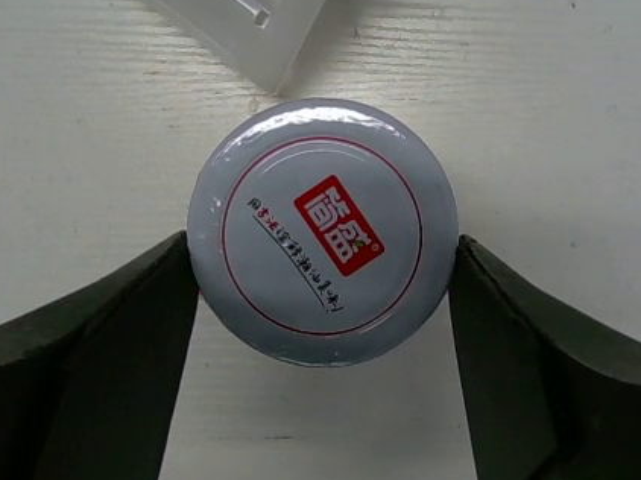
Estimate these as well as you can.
(1) Determine whether the short lilac-lidded jar is narrower than 0.1 metres. Reply YES or NO.
Solution: YES
